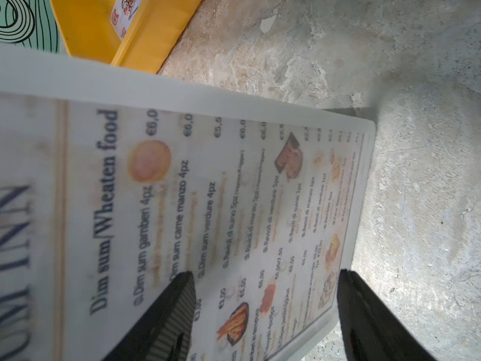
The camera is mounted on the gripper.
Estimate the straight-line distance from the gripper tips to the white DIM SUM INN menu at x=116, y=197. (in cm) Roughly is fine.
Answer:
6 cm
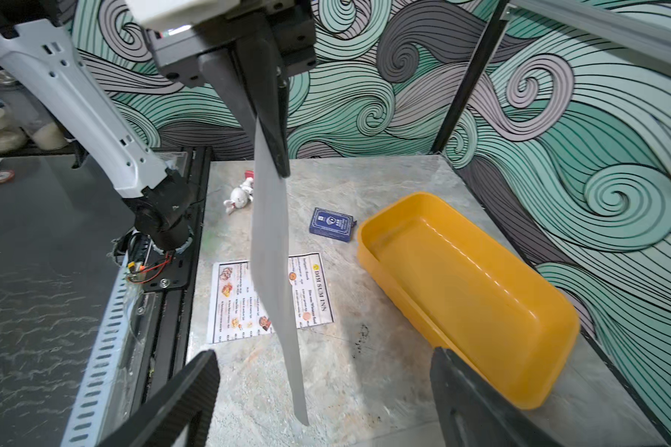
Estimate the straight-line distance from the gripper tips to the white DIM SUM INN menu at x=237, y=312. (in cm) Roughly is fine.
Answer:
38 cm
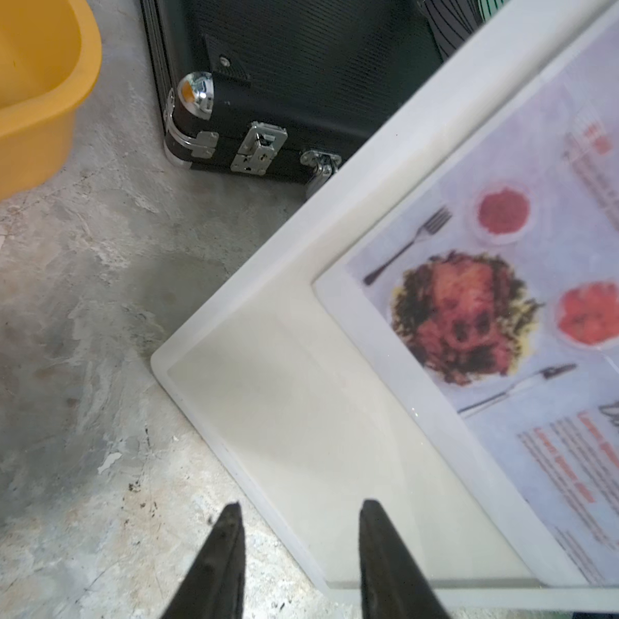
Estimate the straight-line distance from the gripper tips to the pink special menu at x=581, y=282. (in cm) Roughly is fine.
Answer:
9 cm
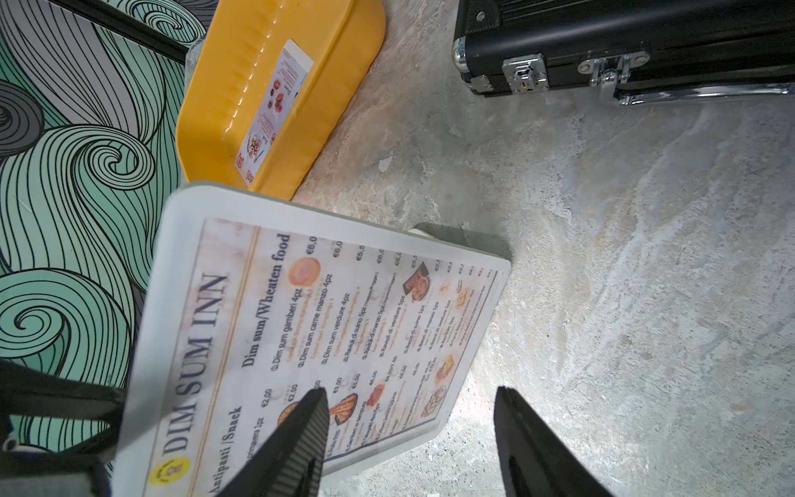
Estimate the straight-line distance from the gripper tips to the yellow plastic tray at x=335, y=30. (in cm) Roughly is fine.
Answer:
30 cm
